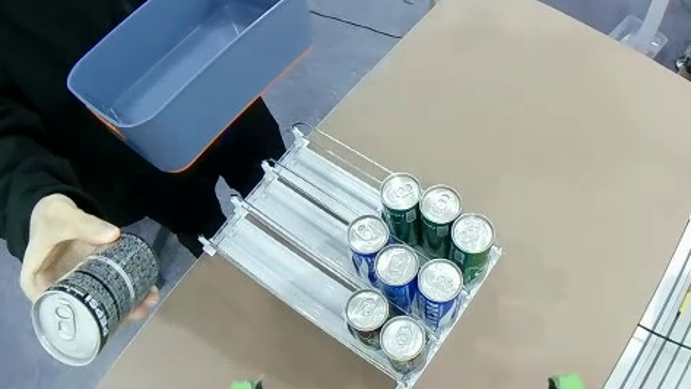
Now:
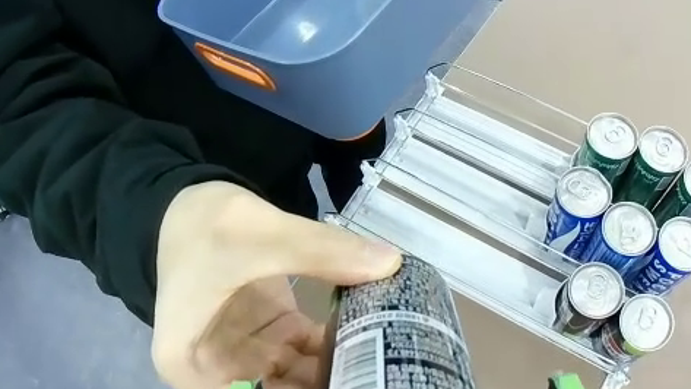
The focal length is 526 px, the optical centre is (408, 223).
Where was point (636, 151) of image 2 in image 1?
[416, 204]
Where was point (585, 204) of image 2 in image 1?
[366, 243]
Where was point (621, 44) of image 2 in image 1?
[467, 107]
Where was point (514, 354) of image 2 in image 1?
[328, 356]
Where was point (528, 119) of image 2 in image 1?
[370, 170]
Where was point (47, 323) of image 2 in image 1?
[5, 310]
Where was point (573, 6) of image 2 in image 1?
[433, 72]
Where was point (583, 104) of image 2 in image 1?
[420, 159]
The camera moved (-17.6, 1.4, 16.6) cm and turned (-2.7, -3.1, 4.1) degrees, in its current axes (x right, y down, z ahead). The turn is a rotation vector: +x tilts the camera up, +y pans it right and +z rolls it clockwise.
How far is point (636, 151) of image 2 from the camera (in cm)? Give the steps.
In image 1: (416, 204)
Lens distortion: too large to triangulate
Estimated depth ≈ 47.3 cm
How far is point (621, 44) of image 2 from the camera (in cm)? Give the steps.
In image 1: (467, 107)
Lens distortion: too large to triangulate
Estimated depth ≈ 68.5 cm
